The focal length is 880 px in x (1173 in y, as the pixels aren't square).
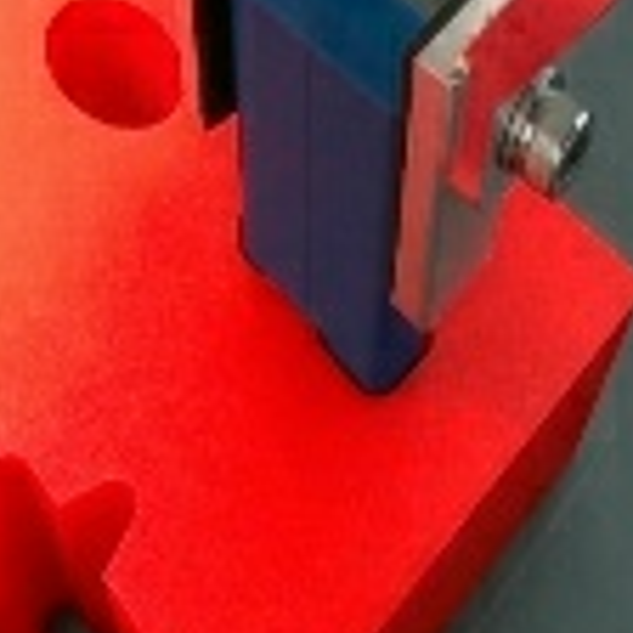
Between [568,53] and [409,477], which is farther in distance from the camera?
[568,53]

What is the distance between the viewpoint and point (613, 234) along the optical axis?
0.25 metres

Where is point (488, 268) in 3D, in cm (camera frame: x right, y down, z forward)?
(3.4, -0.7, 17.7)

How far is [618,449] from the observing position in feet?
0.71

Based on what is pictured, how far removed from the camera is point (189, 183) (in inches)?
7.16

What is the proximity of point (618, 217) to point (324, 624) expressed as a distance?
0.15m

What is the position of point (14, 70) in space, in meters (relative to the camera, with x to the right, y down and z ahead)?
(-0.067, -0.041, 0.194)

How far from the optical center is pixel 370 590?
145 mm

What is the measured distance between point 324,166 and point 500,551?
0.300ft

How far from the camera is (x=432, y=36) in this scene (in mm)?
113

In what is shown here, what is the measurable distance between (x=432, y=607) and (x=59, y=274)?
8.7cm

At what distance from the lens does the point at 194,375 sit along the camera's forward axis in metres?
0.16

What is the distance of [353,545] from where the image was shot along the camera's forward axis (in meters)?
0.15

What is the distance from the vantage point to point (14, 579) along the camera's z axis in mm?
160

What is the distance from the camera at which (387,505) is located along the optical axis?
0.499 ft

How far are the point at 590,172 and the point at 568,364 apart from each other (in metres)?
0.10

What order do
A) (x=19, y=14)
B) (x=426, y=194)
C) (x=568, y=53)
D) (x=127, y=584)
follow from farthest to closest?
(x=568, y=53) > (x=19, y=14) > (x=127, y=584) > (x=426, y=194)

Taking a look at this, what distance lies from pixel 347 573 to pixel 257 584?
1.5 centimetres

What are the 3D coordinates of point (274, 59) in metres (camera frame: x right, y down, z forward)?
(-0.006, -0.029, 0.134)

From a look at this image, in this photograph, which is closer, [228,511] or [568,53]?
[228,511]

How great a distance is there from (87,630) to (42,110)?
84mm

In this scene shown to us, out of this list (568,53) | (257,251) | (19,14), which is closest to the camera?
(257,251)

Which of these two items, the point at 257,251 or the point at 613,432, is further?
the point at 613,432
